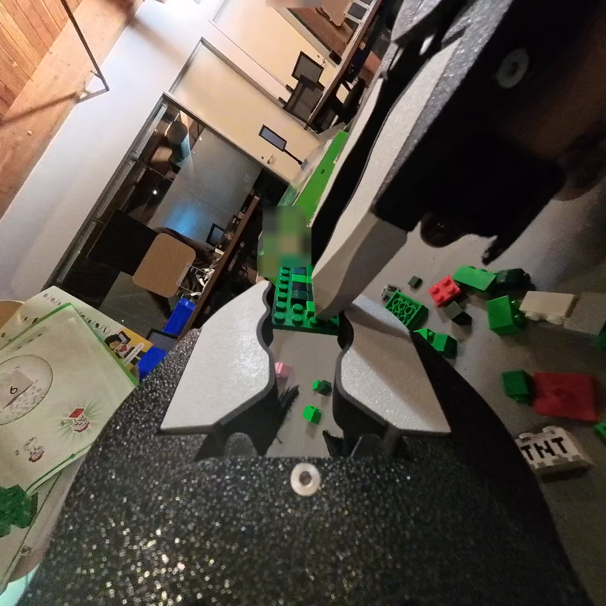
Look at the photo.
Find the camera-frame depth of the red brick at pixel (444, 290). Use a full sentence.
The picture puts the red brick at pixel (444, 290) at a depth of 16 cm.

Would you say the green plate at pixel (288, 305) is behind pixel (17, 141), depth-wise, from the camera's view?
No

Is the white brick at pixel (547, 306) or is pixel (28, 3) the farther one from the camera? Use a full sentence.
Measured from the camera, the farther of the white brick at pixel (547, 306) and pixel (28, 3) is pixel (28, 3).

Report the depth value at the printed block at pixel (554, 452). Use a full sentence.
The printed block at pixel (554, 452) lies at roughly 9 cm from the camera.

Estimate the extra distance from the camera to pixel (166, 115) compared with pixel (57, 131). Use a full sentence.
From the viewpoint, pixel (166, 115) is farther than pixel (57, 131) by approximately 45 cm.

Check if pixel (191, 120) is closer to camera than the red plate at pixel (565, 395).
No

